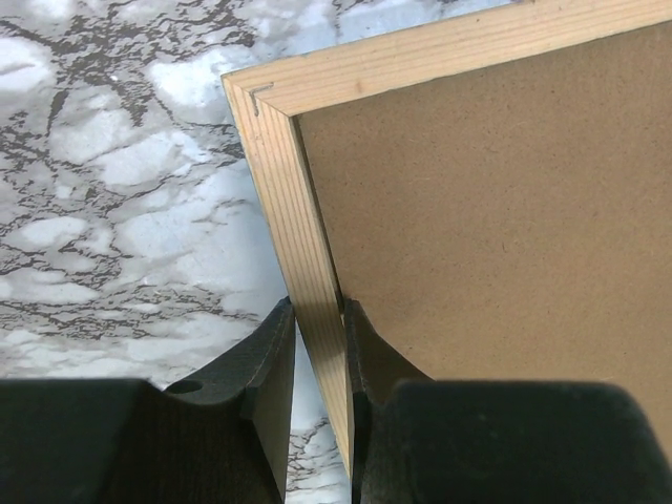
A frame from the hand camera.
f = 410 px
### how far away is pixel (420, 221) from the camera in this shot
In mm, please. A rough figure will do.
144 mm, roughly.

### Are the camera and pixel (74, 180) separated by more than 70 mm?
Yes

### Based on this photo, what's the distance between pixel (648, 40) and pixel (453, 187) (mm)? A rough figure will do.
Close to 75 mm.

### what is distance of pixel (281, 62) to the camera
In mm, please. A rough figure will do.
Roughly 113 mm from the viewpoint.

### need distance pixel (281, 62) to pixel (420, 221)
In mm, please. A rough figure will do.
Estimated: 68 mm.

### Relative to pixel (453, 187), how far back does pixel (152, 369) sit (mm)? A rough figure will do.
By about 23 mm.

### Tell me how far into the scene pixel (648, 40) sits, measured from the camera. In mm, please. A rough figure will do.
It's about 129 mm away.

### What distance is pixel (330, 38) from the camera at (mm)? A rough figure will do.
126 mm, roughly.

